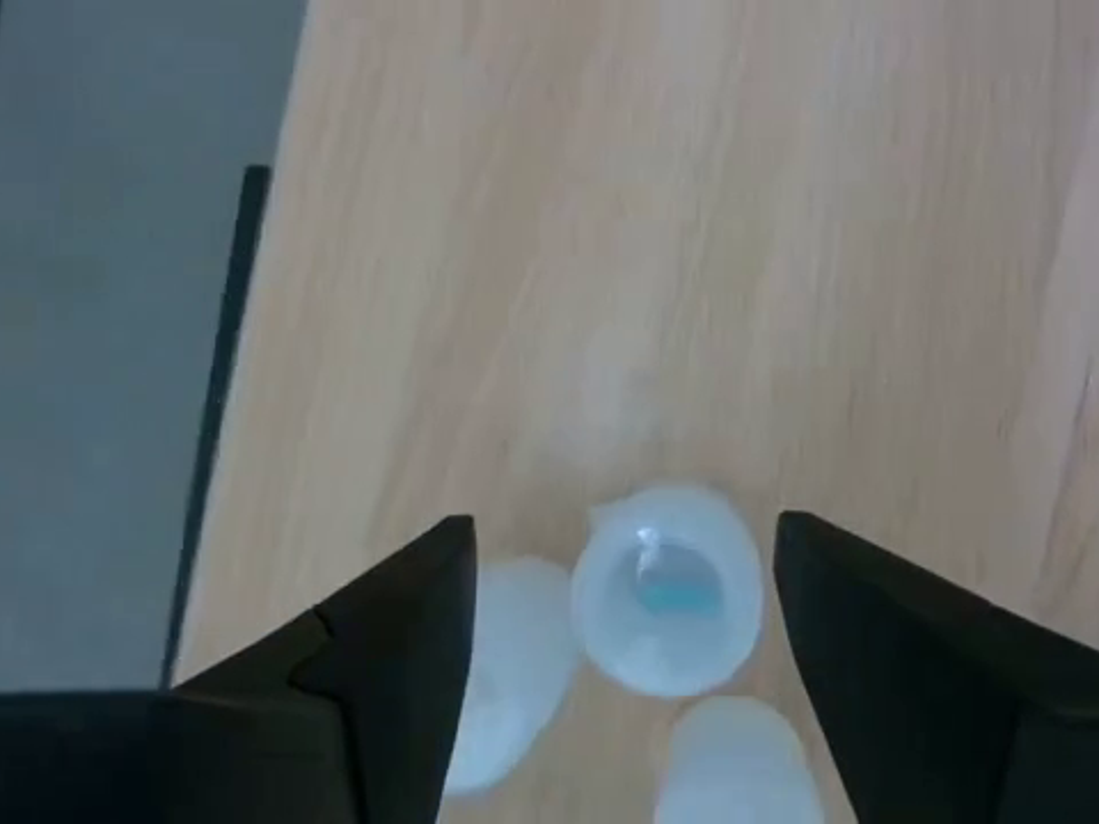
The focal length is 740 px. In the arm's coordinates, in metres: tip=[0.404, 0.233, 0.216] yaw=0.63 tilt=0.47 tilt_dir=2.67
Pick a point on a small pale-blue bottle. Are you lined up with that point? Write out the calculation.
Small pale-blue bottle: at (669, 589)
Where the gripper would land: (637, 541)
Gap right in the picture: about 0.005 m
Gap up in the picture: about -0.007 m
Picture right, in the arm's axes = (cos(yaw), sin(yaw)) = (cos(0.63), sin(0.63)) = (0.808, 0.589)
Picture up, in the arm's axes = (-sin(yaw), cos(yaw)) = (-0.589, 0.808)
Move = gap right * picture right + gap up * picture up = 0.005 * (0.808, 0.589) + (-0.007) * (-0.589, 0.808) = (0.008, -0.003) m
Goal = tip + move = (0.404, 0.233) + (0.008, -0.003) = (0.412, 0.230) m
Length of the move = sqrt(0.008^2 + (-0.003)^2) = 0.009 m
Lined up (within 0.02 m)? 0.009 < 0.02, so yes
